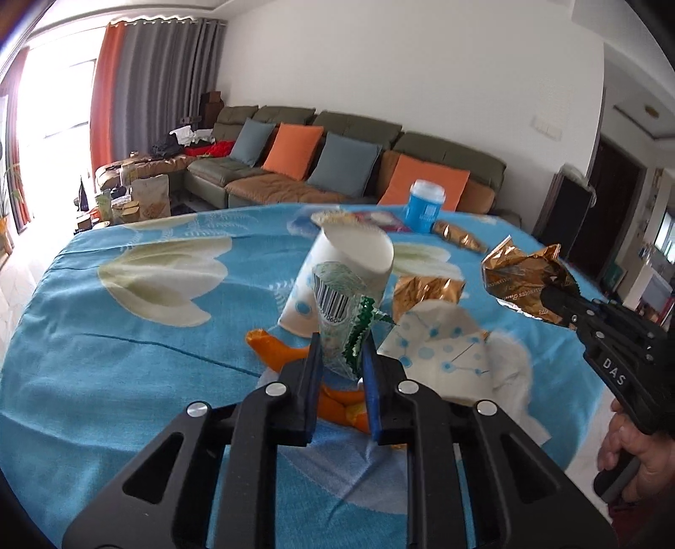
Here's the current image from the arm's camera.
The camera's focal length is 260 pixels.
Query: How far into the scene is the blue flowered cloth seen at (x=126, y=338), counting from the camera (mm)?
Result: Close to 139 millimetres.
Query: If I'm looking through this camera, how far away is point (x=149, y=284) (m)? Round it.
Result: 0.19 metres.
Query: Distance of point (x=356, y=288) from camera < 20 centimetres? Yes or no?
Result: Yes.
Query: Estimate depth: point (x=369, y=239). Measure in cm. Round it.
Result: It's roughly 16 centimetres from the lens.
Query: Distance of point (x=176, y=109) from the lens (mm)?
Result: Point (x=176, y=109) sits about 2571 millimetres away.
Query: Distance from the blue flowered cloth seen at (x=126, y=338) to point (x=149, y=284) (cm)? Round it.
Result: approx 6 centimetres
